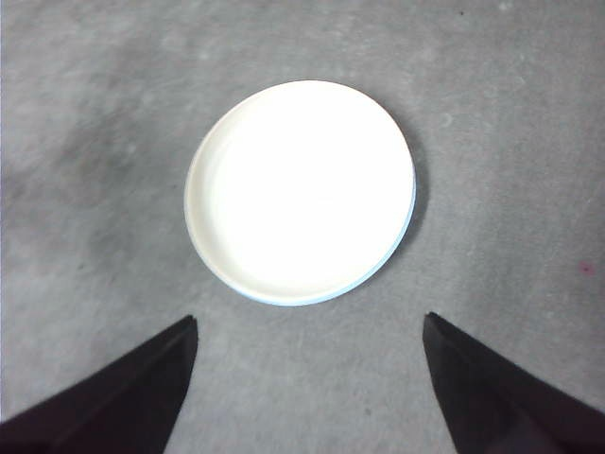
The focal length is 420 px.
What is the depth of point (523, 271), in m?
0.33
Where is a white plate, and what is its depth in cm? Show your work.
Location: (301, 188)
Edges: (217, 276), (383, 110)
Apparent size = sqrt((383 - 217)^2 + (276 - 110)^2) = 235 px
Physical size: about 20.6 cm
Depth = focal length * physical size / apparent size = 420 * 20.6 / 235 = 36.8 cm
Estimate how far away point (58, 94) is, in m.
0.53
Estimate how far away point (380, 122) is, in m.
0.38
